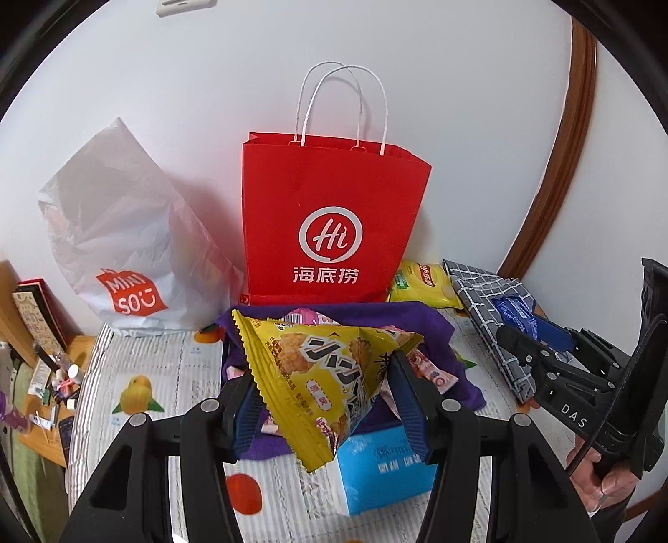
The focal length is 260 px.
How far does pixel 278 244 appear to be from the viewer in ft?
1.072

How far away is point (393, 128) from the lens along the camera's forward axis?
0.339 meters

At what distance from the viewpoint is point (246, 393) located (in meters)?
0.082

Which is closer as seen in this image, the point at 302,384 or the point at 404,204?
the point at 302,384

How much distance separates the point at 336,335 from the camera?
104 millimetres

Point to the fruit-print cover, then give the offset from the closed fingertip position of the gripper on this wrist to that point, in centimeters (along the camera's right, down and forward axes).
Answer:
[159, 376], offset (-24.2, 8.7, 16.2)

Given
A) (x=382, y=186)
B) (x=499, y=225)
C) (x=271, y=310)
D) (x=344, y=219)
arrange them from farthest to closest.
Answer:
(x=499, y=225), (x=271, y=310), (x=344, y=219), (x=382, y=186)

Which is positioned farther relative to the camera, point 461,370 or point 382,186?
point 461,370

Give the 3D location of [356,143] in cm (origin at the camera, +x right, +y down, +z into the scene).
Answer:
(4.0, -21.8, 33.5)

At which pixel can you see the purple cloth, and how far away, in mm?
(422, 320), 423 mm

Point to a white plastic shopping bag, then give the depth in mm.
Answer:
(121, 251), 212 mm

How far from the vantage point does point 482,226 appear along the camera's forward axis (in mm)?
520

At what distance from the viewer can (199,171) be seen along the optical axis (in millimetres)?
320

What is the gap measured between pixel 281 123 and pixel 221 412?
362 mm

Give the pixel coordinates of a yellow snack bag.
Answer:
(317, 376)

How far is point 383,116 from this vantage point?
32.2cm

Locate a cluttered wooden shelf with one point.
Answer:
(46, 401)

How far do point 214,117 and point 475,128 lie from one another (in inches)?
17.30

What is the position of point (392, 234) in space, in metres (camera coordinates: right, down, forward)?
(0.087, -0.078, 0.343)

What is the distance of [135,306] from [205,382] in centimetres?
14.5

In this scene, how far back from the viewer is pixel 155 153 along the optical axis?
27.7 cm

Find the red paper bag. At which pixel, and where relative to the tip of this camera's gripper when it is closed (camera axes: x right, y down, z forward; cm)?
[334,222], offset (0.7, -12.2, 18.8)

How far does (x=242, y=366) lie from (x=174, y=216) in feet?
0.681
